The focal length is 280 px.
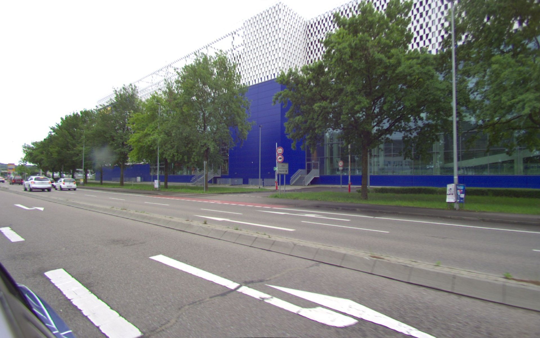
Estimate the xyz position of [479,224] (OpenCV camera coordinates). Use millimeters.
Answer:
(7674, 1962, 10087)

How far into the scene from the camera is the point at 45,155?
67.5 metres

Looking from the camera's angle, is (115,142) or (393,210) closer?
(393,210)

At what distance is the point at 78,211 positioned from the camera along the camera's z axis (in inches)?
483

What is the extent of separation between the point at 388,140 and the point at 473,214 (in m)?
12.9

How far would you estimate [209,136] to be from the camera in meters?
32.7

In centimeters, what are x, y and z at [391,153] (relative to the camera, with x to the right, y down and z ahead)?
(1784, -207, 3980)

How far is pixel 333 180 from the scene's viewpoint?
1792 inches

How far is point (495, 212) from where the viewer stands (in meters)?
12.4

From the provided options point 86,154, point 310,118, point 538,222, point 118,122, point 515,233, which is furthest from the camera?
point 86,154

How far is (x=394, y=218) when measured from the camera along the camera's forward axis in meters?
11.3

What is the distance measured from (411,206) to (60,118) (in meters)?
72.7

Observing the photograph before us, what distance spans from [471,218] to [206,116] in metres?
28.6

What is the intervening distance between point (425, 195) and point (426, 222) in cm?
1441

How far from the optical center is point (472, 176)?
33.4 metres

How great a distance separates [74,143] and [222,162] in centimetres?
4136

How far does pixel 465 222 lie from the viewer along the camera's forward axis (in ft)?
33.9

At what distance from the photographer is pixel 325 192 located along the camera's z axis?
27.2m

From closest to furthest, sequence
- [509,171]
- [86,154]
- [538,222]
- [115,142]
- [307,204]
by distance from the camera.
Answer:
[538,222] < [307,204] < [509,171] < [115,142] < [86,154]

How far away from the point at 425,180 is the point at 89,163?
2270 inches

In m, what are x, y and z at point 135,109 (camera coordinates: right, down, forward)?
(-23.51, -10.27, 50.62)

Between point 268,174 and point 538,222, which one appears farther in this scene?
point 268,174
